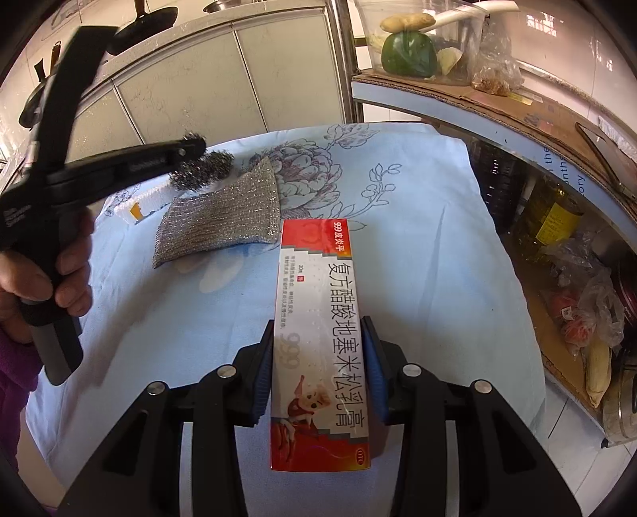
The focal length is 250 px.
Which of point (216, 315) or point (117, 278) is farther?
point (117, 278)

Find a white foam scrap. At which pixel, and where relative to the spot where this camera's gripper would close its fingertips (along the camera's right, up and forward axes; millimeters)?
(147, 201), offset (-202, 108, 101)

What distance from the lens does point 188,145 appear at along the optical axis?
6.33 inches

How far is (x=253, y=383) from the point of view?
0.247 feet

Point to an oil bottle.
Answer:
(553, 215)

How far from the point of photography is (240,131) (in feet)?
2.391

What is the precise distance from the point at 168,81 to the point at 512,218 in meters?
1.066

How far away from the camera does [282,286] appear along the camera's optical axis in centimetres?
12.1

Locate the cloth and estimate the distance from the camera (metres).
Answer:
(418, 199), 0.177 metres

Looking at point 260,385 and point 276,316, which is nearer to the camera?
point 260,385

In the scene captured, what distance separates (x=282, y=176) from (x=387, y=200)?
107mm

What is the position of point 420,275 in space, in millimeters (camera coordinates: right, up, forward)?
(62, -8, 141)

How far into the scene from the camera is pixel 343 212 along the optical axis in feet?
0.611

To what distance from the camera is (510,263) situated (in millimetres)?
121

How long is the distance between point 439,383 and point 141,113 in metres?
0.830

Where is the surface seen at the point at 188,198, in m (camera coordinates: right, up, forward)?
(-0.139, 0.068, 0.229)

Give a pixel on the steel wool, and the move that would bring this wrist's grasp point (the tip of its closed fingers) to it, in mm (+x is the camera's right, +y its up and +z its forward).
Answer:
(211, 165), offset (-101, 126, 70)

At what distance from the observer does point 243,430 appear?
4.09 inches

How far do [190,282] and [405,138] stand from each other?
23.2 centimetres

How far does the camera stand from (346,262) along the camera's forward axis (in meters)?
0.130

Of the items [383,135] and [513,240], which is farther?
[513,240]
